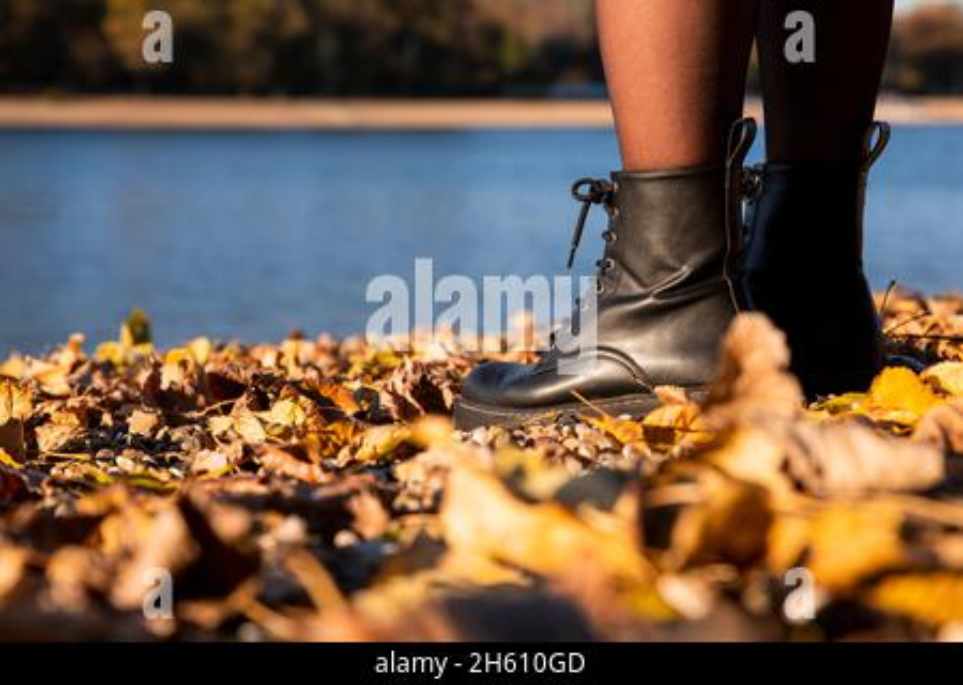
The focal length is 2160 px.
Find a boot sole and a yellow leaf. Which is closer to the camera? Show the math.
Boot sole: pixel (555, 412), depth ≈ 153.9 cm
Yellow leaf: pixel (533, 531), depth ≈ 108.1 cm
Compare the depths: 108.1 < 153.9
Closer: yellow leaf
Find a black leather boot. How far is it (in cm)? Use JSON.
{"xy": [636, 300], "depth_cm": 152.3}
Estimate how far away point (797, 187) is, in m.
1.636
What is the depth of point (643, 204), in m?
1.507
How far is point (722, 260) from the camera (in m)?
1.513
